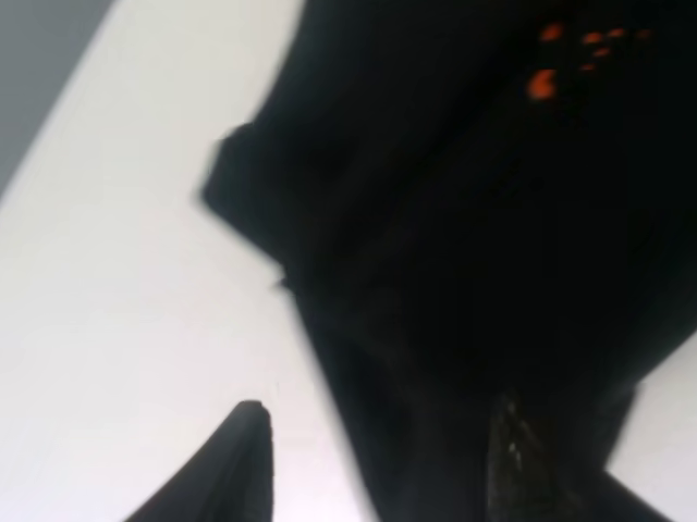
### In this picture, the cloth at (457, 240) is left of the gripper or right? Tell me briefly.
To reach the cloth at (457, 240), the hand has to go right.

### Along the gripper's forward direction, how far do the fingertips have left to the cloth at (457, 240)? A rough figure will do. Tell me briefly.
The approach depth from the fingertips to the cloth at (457, 240) is about 8cm.

